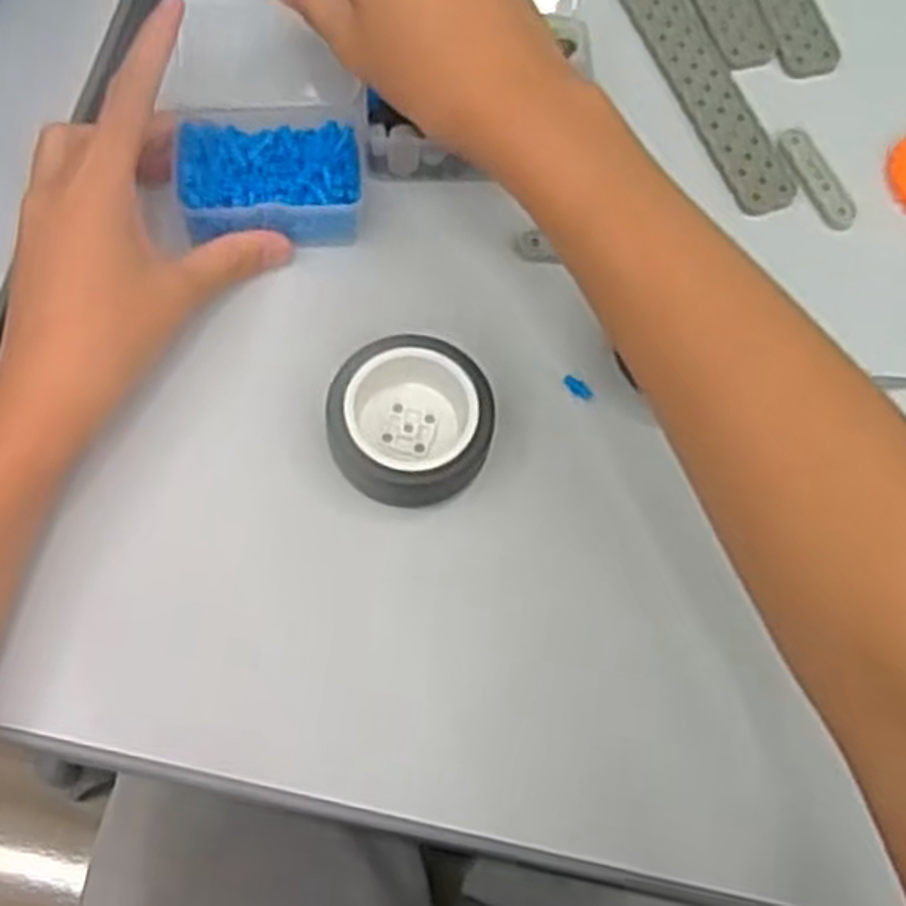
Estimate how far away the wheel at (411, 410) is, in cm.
39.3
